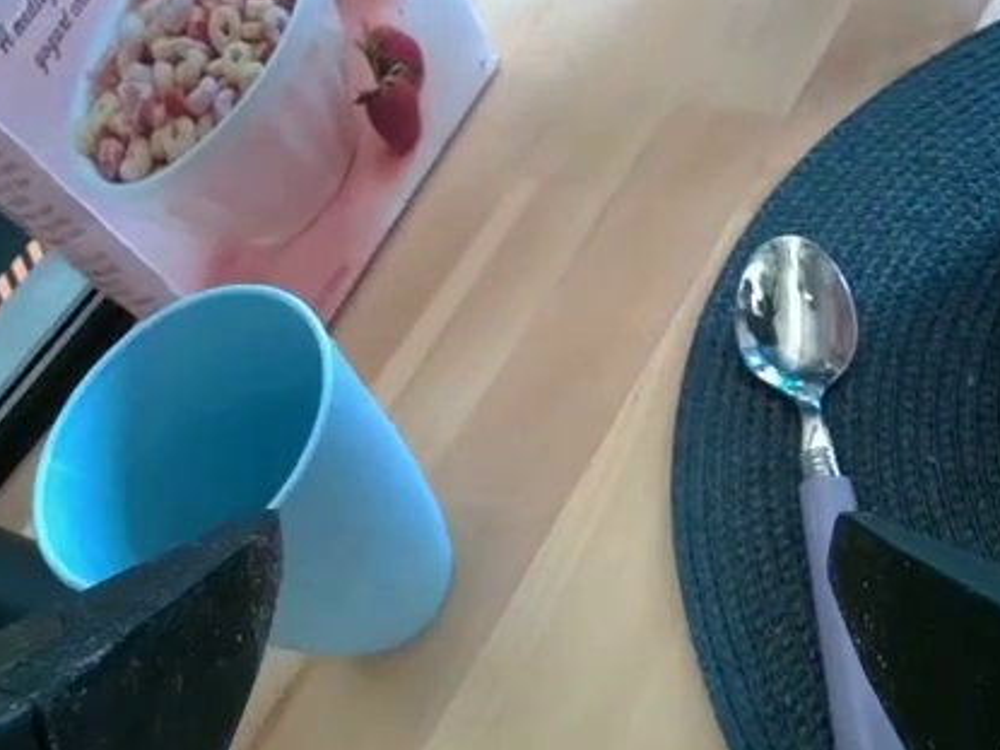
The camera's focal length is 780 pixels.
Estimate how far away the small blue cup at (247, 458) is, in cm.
20.6
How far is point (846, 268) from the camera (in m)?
0.248
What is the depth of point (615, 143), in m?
0.318
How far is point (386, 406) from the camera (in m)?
0.290
